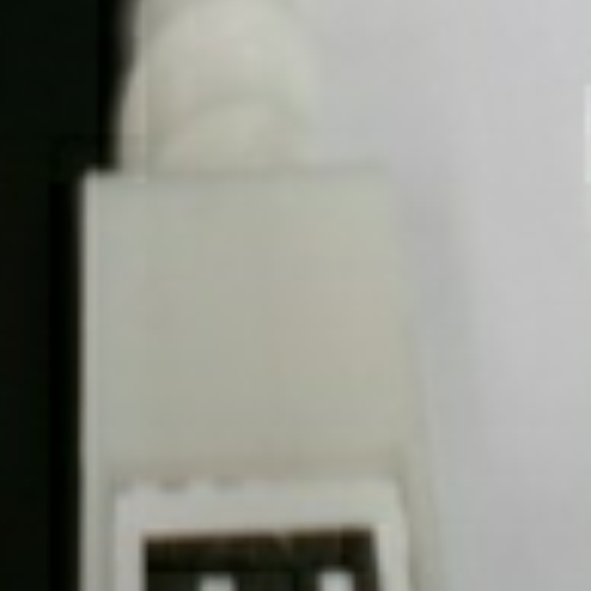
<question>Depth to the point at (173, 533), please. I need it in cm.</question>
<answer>I'd say 8 cm.</answer>
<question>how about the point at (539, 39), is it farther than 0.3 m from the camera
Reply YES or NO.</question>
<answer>NO</answer>
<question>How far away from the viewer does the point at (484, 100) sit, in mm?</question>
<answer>143 mm.</answer>
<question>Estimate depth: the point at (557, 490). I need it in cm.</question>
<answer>Close to 12 cm.</answer>
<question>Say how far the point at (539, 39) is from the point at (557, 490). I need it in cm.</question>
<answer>roughly 4 cm</answer>
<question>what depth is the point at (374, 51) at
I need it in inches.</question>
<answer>The camera is 6 in from the point at (374, 51).</answer>
